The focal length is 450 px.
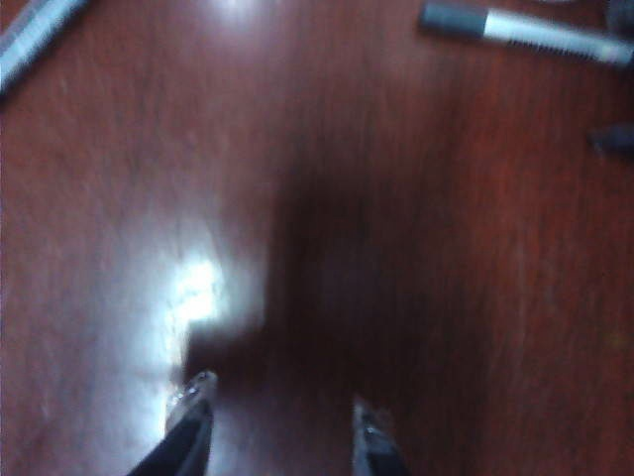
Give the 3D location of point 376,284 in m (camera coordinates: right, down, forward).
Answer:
(0.019, 0.016, 0.164)

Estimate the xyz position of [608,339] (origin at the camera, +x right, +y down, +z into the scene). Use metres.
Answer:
(0.107, 0.038, 0.170)

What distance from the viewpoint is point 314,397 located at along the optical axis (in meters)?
0.16

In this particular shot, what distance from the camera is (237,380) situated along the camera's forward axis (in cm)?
15.8

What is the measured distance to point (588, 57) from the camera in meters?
0.17

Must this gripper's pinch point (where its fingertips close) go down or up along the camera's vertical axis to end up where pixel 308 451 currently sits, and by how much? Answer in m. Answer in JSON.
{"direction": "down", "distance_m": 0.037}

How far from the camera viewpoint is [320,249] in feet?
0.53

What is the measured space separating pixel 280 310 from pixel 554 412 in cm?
10.8

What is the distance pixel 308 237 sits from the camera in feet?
0.53

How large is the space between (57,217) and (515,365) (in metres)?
0.17

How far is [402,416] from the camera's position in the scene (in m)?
0.16

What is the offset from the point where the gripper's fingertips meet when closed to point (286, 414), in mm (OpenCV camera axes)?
(-4, 24, 64)

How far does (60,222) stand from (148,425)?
76 millimetres

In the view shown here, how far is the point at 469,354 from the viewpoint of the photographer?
16.6 centimetres

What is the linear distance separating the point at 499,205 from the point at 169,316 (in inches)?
4.97

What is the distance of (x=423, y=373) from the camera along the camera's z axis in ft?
0.54

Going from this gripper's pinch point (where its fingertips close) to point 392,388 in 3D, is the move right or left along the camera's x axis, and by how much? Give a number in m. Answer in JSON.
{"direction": "right", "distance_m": 0.034}

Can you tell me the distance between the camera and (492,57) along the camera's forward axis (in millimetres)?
171

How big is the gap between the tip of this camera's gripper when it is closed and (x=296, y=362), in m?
0.07

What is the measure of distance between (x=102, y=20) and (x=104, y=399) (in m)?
0.13

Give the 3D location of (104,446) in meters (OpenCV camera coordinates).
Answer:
(-0.075, 0.070, 0.153)

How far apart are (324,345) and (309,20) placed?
118 mm
